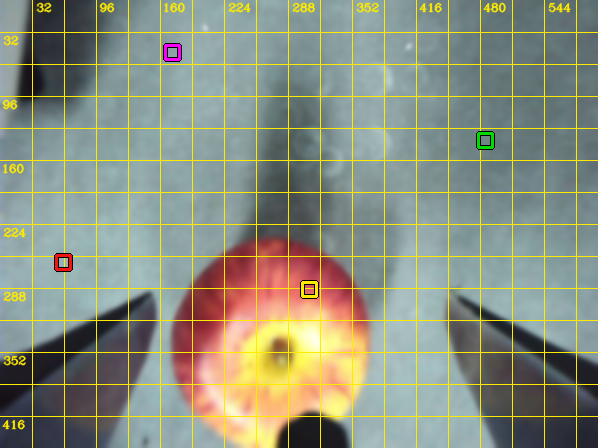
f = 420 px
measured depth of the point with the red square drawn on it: 20.7 cm
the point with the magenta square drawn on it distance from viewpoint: 20.3 cm
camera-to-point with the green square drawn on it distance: 19.5 cm
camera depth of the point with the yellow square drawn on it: 14.1 cm
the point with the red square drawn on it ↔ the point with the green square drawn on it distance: 21.0 cm
